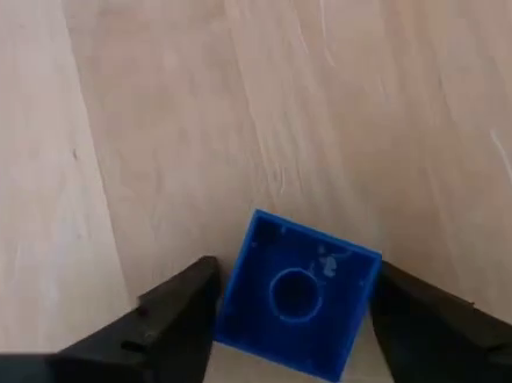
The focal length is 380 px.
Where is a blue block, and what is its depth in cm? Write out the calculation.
Position in the image: (303, 276)
Opposite edges: (274, 360), (320, 232)
Size in pixels = √((320 − 274)² + (360 − 232)²) = 136 px
Actual size ≈ 3.2 cm
Distance = focal length × actual size / size in pixels = 380 × 3.2 / 136 = 8.9 cm
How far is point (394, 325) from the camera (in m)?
0.093
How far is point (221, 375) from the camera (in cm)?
10.2
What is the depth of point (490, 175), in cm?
10.5
